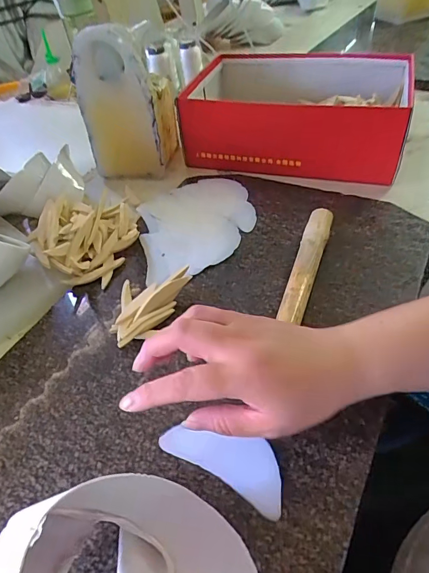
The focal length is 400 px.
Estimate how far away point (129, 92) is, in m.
0.541
